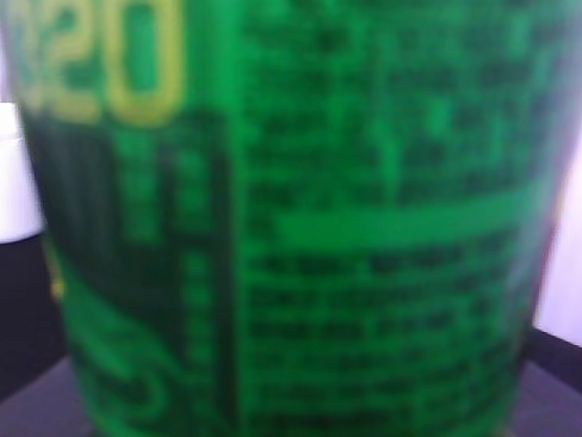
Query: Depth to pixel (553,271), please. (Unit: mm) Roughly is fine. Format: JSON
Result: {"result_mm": 416}
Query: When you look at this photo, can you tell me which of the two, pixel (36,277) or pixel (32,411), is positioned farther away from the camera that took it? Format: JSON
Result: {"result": "pixel (36,277)"}
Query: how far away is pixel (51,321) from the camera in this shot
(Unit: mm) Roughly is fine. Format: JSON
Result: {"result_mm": 399}
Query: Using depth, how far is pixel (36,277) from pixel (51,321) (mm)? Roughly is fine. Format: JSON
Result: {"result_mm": 51}
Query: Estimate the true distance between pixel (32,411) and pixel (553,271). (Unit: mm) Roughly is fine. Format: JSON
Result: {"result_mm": 408}
